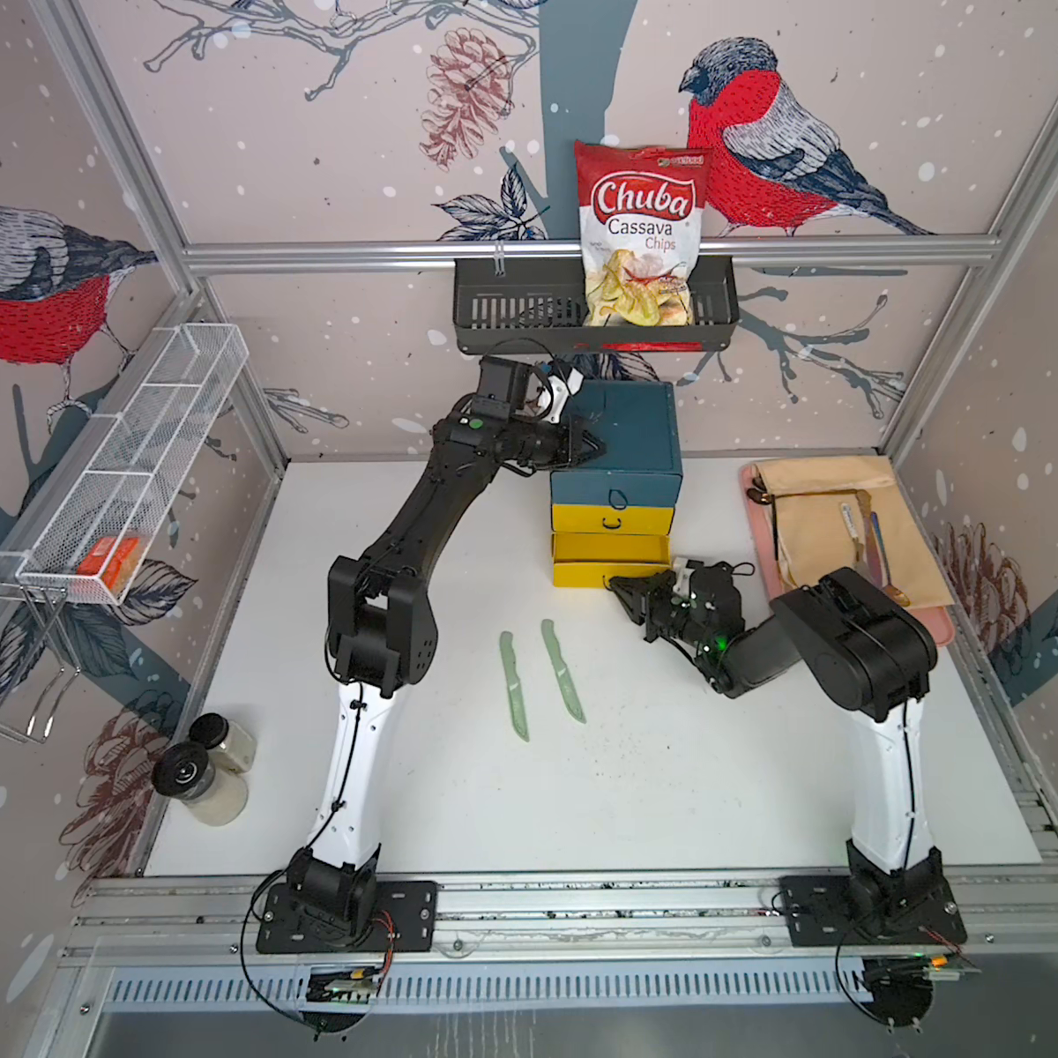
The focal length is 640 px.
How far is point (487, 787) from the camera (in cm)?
84.5
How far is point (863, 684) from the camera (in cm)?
55.9
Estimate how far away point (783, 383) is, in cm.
119.0
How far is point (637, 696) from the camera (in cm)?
92.4
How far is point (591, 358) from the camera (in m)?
1.145
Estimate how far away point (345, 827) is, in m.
0.641
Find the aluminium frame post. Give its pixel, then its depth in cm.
(153, 207), 87.4 cm
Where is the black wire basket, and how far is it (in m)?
(502, 304), 0.958 m
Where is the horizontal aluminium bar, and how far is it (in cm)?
(854, 253), 94.6 cm
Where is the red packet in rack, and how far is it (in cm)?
(113, 558), 65.2 cm
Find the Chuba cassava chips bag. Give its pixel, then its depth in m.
(642, 210), 0.835 m
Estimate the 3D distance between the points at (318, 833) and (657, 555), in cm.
64.5
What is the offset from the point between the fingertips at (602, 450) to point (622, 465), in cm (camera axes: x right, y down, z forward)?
2.7, 2.2, -2.0
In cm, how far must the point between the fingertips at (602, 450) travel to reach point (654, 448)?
7.6
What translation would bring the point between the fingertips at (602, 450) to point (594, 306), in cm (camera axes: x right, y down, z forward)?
-1.4, -19.9, -3.4
